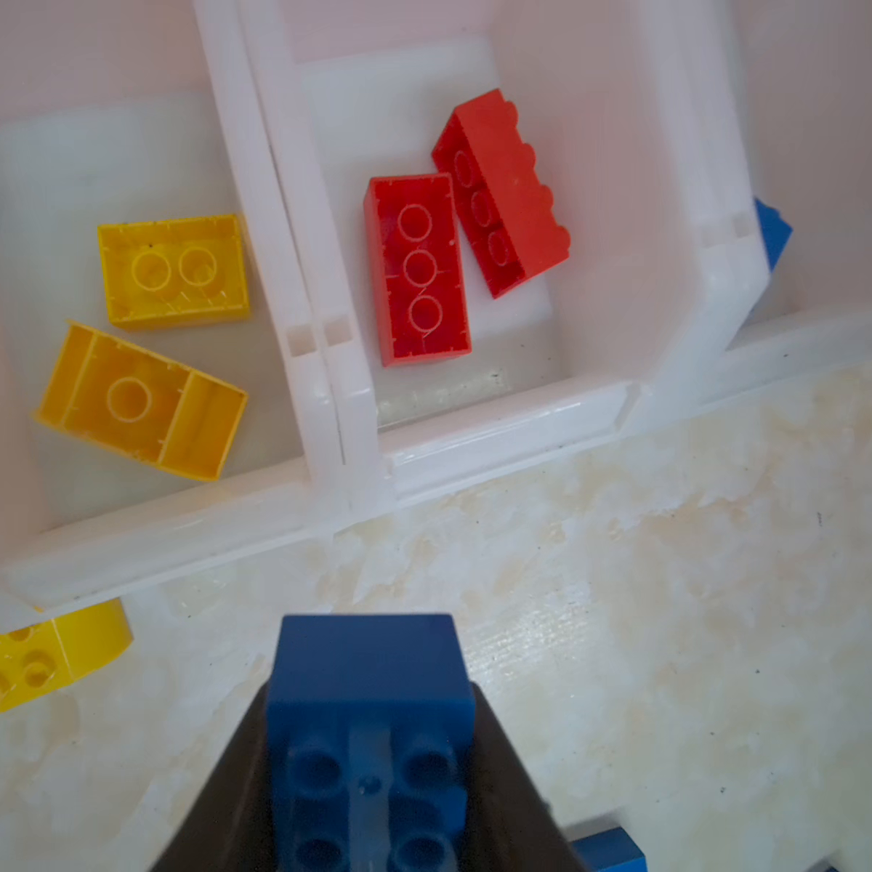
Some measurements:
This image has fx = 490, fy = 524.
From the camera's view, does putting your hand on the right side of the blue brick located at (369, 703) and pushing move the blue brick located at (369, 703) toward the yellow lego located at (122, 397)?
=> yes
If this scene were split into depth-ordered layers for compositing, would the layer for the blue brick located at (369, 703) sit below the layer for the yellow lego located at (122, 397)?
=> no
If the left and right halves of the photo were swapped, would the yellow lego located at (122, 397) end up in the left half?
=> no
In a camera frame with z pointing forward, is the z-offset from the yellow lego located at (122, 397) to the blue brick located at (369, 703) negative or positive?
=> negative
